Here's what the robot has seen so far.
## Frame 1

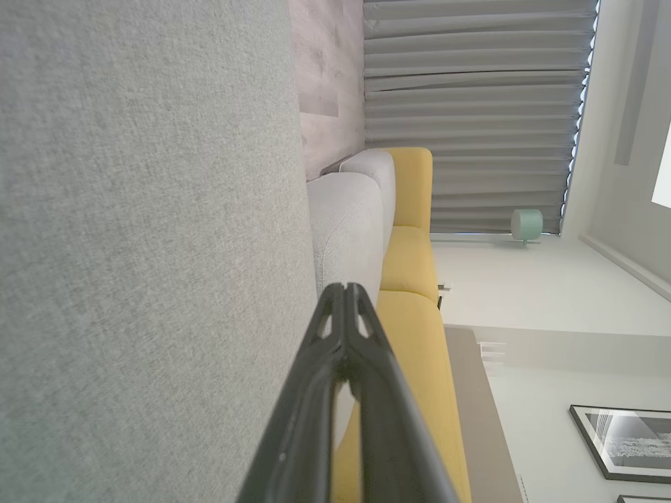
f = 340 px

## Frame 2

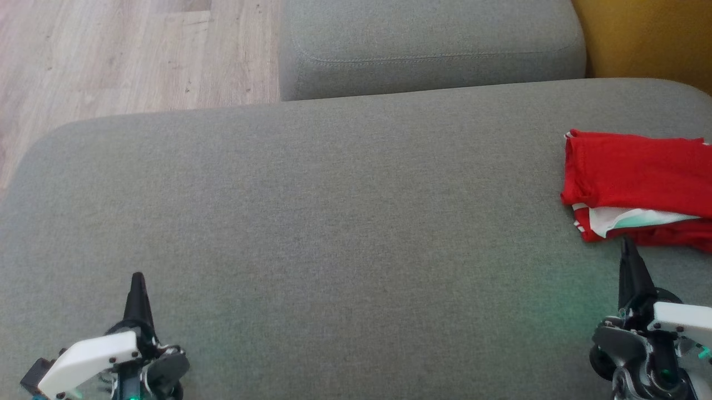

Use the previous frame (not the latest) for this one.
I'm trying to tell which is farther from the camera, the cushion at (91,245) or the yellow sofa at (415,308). For the cushion at (91,245) versus the yellow sofa at (415,308), the deeper object is the yellow sofa.
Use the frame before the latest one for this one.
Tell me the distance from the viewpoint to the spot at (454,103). The depth of the spot at (454,103) is 3.25m.
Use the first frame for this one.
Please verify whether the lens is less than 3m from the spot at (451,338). Yes
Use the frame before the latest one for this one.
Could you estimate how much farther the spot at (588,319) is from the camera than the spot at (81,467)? The spot at (588,319) is farther from the camera than the spot at (81,467) by 1.84m.
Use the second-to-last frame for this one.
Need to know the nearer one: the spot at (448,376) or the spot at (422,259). In the depth comparison of the spot at (448,376) and the spot at (422,259), the closer one is the spot at (448,376).
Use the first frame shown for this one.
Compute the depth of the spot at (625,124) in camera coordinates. The distance between the lens and the spot at (625,124) is 2.79m.
